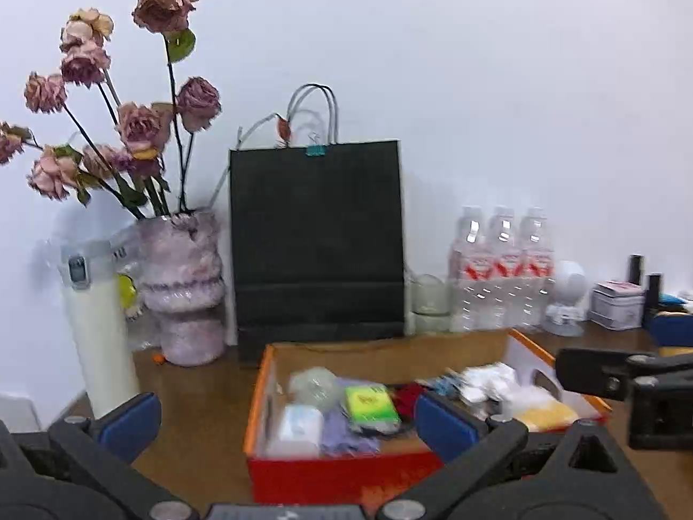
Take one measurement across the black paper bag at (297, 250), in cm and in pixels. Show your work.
Real span: about 24.7 cm
Edge pixels: (231, 255), (403, 243)
Span in the image = sqrt((403 - 231)^2 + (255 - 243)^2) = 172 px
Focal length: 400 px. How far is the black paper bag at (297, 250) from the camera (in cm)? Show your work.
Depth = focal length * real span / span in the image = 400 * 24.7 / 172 = 57.4 cm
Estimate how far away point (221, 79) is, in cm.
59.8
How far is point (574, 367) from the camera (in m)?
0.137
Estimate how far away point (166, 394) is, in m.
0.531
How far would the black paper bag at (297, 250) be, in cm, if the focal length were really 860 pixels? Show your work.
Depth = focal length * real span / span in the image = 860 * 24.7 / 172 = 123.5 cm
